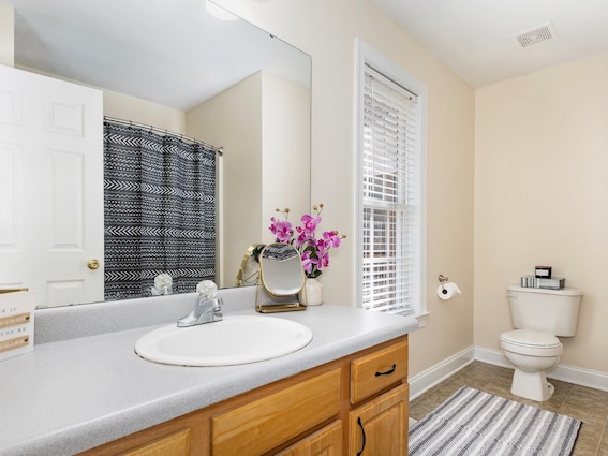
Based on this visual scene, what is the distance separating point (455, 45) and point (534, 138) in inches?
42.4

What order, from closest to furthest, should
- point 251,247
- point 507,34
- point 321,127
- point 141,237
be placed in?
point 141,237 < point 251,247 < point 321,127 < point 507,34

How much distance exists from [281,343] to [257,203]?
0.65 m

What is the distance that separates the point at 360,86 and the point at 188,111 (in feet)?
3.51

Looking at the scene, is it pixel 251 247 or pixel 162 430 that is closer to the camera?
pixel 162 430

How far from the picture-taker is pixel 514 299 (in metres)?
2.90

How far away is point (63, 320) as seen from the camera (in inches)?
40.4

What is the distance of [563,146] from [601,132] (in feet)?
0.78

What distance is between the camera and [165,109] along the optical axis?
1296 mm

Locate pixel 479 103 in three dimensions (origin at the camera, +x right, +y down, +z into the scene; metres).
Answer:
(1.59, -1.12, 3.34)

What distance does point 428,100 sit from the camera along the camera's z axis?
2.69m

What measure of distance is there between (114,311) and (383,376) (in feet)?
2.86

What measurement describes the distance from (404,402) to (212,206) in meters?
1.01

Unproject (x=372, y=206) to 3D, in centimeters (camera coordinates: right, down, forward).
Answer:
(42, -13, 225)

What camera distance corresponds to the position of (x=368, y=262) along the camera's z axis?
2220mm

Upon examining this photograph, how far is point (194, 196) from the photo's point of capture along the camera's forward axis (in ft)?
4.56

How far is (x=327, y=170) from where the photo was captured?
1871 millimetres

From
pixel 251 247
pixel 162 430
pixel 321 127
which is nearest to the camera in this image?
pixel 162 430

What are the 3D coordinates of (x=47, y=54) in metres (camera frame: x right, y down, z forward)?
(-0.73, -0.49, 1.05)

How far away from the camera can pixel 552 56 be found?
2.77 metres

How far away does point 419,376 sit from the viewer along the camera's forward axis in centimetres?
257

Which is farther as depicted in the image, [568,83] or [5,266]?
[568,83]

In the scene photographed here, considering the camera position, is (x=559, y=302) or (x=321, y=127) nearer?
(x=321, y=127)
